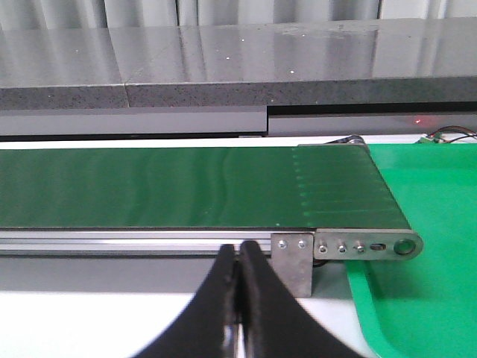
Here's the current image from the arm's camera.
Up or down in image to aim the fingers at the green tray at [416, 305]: down
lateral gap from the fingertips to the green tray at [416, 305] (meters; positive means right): +0.142
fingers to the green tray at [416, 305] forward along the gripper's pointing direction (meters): 0.147
